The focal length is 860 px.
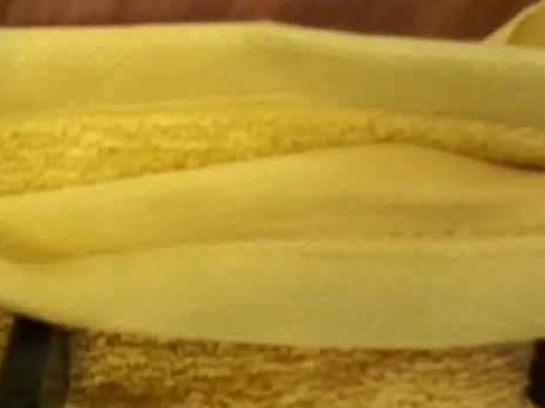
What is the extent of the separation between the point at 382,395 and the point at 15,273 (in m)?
0.068

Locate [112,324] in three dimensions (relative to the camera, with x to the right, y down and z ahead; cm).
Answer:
(-2.6, 2.0, 13.8)

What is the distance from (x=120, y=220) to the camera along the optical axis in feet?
0.460

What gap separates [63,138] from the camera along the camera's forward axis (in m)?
0.141

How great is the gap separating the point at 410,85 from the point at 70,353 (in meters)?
0.073

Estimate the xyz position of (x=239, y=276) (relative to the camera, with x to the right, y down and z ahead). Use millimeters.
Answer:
(-5, 12, 137)

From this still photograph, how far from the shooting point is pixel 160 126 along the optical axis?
5.63 inches

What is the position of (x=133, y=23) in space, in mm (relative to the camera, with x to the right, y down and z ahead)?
(-24, -31, 145)

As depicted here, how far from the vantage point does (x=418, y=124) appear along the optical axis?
14.6 centimetres

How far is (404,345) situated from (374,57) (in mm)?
47

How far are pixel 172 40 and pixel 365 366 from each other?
2.63 inches

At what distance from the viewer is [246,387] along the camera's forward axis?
0.501 feet

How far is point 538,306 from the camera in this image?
14.4cm

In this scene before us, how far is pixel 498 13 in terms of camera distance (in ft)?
0.499

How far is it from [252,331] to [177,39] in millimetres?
49

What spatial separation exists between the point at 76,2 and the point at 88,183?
31mm

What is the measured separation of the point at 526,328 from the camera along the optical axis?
14.6 cm

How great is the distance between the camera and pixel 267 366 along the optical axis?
0.153m

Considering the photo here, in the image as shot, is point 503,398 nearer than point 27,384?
No
